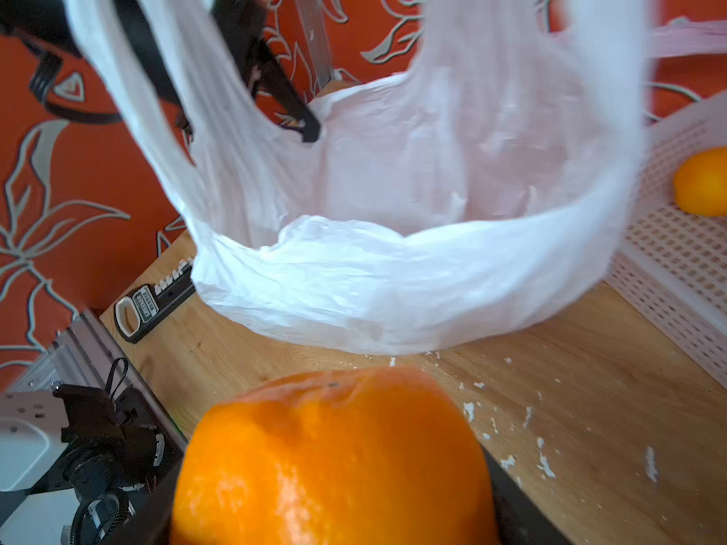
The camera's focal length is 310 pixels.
[request] The point at (106,165) and the point at (15,93): which of them is farther from the lens?
A. the point at (106,165)
B. the point at (15,93)
[reply] A.
[request] Is the point at (190,476) farther from the camera than the point at (556,362), or is it the other way around?
A. the point at (556,362)
B. the point at (190,476)
[reply] A.
[request] Ranking the point at (648,231) and the point at (575,426) by distance from the camera, which comes out farther?
A. the point at (575,426)
B. the point at (648,231)
[reply] B.
[request] Range to the point at (178,414)?
A. 23.8 inches
B. 16.2 inches
C. 35.1 inches
[reply] B.
[request] How far are the point at (106,165) and the point at (556,362) from each other?
A. 28.1 inches
B. 7.3 inches
C. 14.4 inches
[reply] A.
